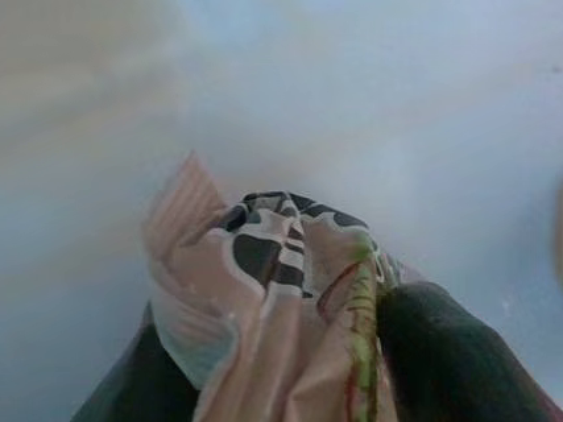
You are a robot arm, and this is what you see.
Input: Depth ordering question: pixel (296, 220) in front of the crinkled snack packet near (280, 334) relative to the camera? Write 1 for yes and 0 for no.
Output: 0
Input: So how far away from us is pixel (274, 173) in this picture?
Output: Maybe 10.7 cm.
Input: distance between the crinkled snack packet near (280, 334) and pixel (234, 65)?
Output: About 5.6 cm apart.
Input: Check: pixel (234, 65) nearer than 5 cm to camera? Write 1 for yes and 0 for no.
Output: 0
